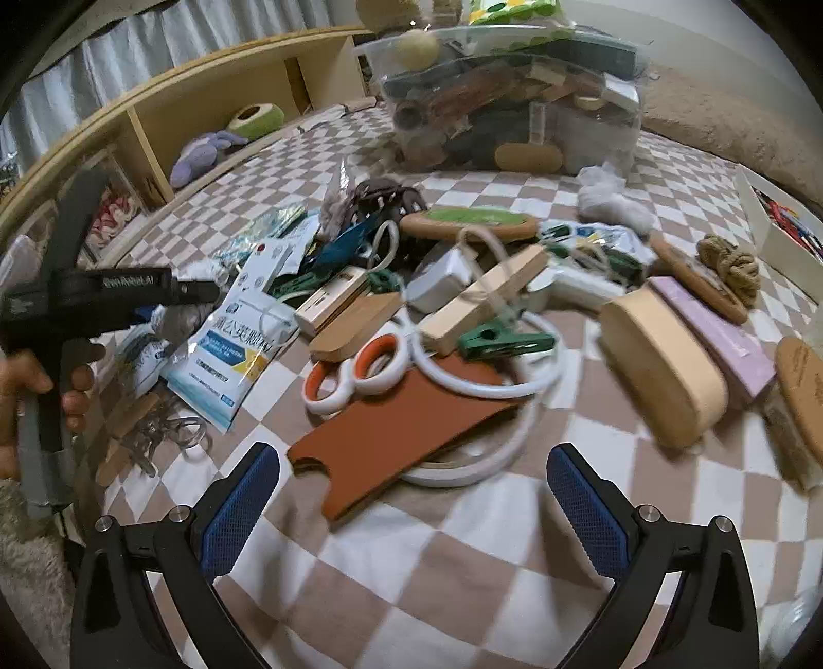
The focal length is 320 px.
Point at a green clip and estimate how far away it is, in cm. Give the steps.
Location: (504, 342)
Endpoints: (503, 323), (508, 357)
Apparent size = sqrt((508 - 503)^2 + (357 - 323)^2) = 34 px
True size ≈ 1.7 cm
Distance = focal length * true size / apparent size = 320 * 1.7 / 34 = 16.0 cm
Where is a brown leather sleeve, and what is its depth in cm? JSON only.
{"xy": [396, 438], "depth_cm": 13.1}
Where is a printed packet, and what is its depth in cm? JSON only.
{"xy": [237, 345], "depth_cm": 18.9}
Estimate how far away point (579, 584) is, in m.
0.09
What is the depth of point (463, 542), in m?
0.11
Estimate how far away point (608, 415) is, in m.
0.13
